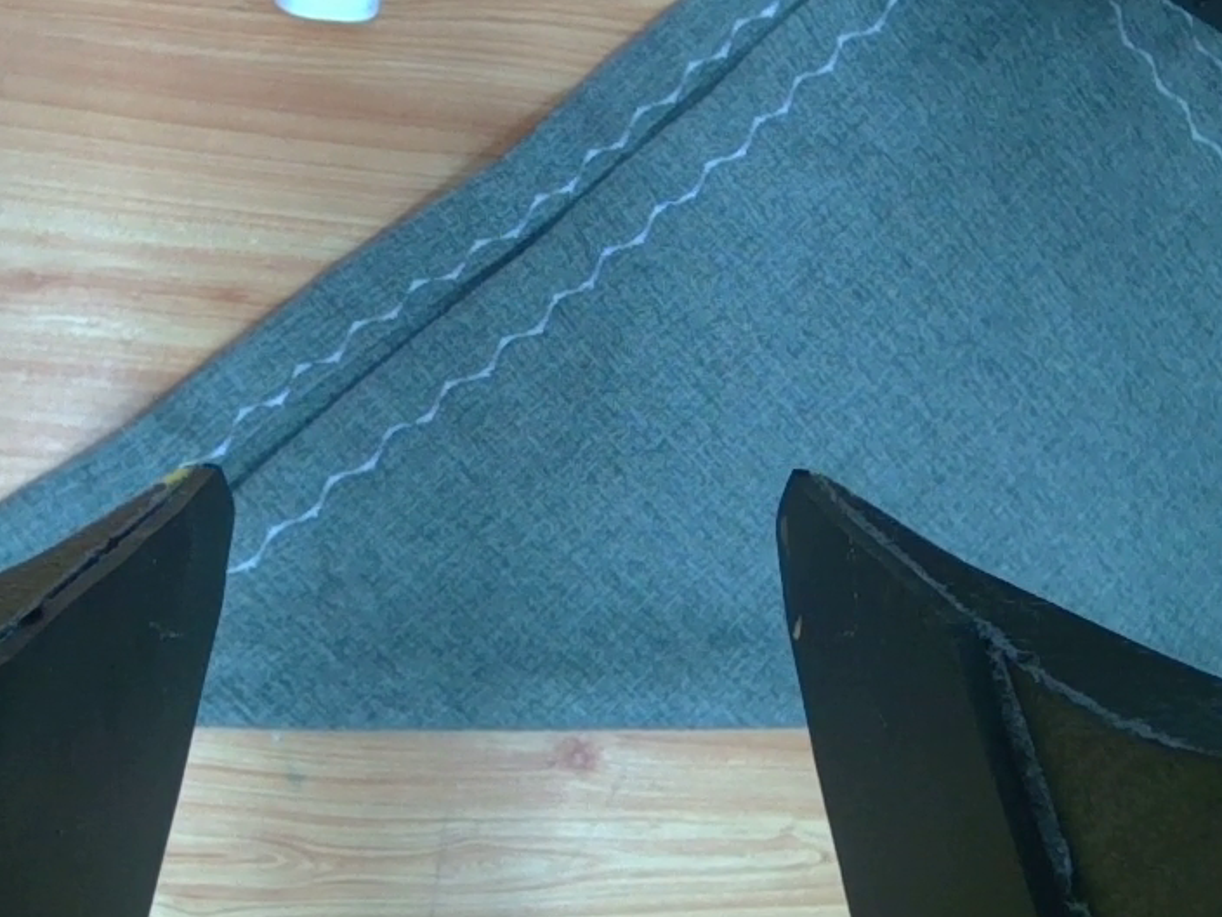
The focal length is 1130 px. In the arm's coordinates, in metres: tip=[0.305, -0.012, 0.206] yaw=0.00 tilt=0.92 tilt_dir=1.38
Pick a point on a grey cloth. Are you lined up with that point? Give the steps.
Grey cloth: pixel (929, 237)
Spot straight below the gripper: (348, 430)
Gap right in the image: about 0.199 m
Gap up in the image: about 0.066 m
Image right, in the arm's axes = (cos(yaw), sin(yaw)) = (cos(0.00), sin(0.00)) = (1.000, 0.000)
Image up, in the arm's axes = (-sin(yaw), cos(yaw)) = (0.000, 1.000)
Move = gap right * image right + gap up * image up = 0.199 * (1.000, 0.000) + 0.066 * (0.000, 1.000) = (0.199, 0.066) m
New position = tip + move = (0.305, -0.012) + (0.199, 0.066) = (0.504, 0.054) m
Distance to move = sqrt(0.199^2 + 0.066^2) = 0.210 m
Lined up (within 0.02 m)? 0.210 >= 0.02, so no
